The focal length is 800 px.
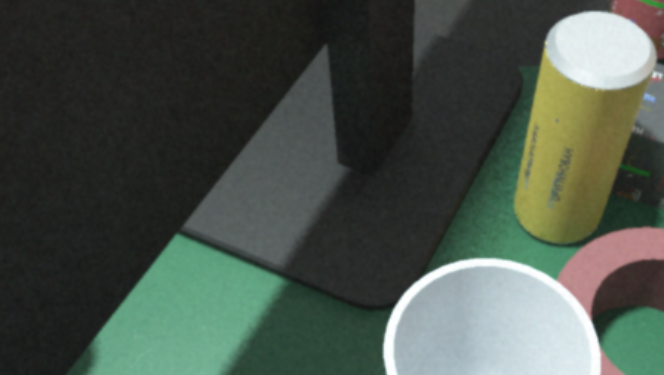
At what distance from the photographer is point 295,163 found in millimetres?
503

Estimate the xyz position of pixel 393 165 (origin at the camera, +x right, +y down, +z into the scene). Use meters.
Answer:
(0.038, -0.014, 0.498)

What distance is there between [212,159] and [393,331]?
0.372 ft

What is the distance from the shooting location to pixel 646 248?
1.323 ft

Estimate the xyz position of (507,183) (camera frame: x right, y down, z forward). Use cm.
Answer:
(11.0, -0.3, 49.7)

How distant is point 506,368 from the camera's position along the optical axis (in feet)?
1.248

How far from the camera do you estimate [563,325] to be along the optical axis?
0.329 metres

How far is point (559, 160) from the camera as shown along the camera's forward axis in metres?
0.409

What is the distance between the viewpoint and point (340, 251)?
0.461 meters

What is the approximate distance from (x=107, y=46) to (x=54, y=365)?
0.121 metres

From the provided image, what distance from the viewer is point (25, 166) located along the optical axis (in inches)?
10.33

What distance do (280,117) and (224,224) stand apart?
8.9cm

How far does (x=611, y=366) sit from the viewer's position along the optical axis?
0.363 m
